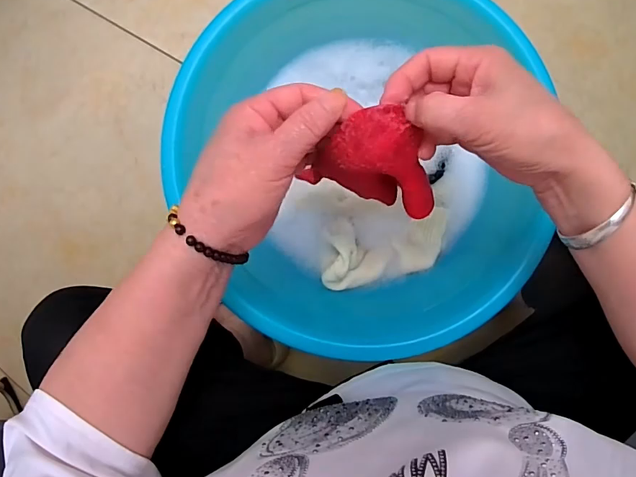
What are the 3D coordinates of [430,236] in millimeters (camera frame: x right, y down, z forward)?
(122, -1, 476)

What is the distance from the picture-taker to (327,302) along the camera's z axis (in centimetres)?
45.4

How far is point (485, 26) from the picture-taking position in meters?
0.349

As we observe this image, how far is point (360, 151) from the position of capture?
0.859 ft

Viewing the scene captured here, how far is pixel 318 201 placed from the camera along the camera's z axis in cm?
49.7

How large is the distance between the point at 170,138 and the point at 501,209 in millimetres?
337

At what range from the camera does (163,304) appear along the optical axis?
245 millimetres

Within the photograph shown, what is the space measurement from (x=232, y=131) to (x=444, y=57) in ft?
0.426

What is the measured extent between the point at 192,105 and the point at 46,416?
0.283 metres

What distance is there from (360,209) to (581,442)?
33.7cm

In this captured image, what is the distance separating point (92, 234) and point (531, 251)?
0.723 meters

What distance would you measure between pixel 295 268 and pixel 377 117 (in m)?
0.254

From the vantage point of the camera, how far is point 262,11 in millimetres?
370

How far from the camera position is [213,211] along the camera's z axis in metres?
0.235

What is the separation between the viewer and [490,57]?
0.224 meters

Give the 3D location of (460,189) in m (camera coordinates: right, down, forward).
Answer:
(0.158, -0.053, 0.473)

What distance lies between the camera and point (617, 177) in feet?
0.692

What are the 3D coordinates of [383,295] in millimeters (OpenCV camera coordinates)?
(67, 60, 459)
